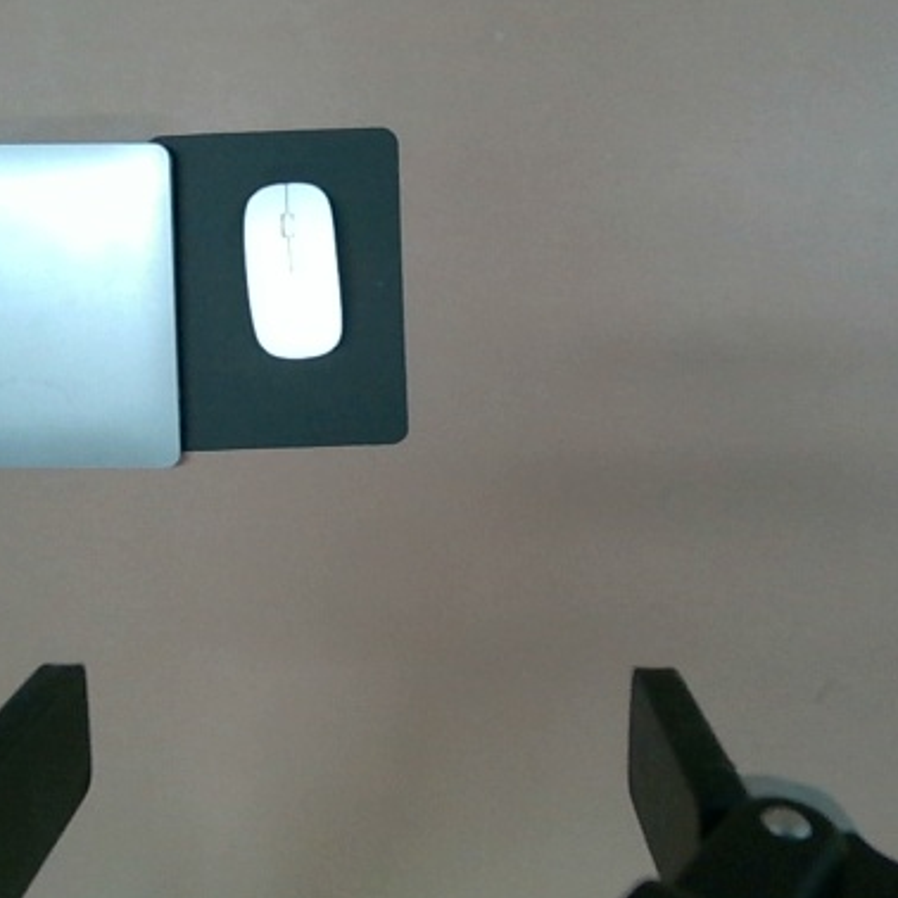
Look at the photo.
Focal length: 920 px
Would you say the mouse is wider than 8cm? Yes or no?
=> no
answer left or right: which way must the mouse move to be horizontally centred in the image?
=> right
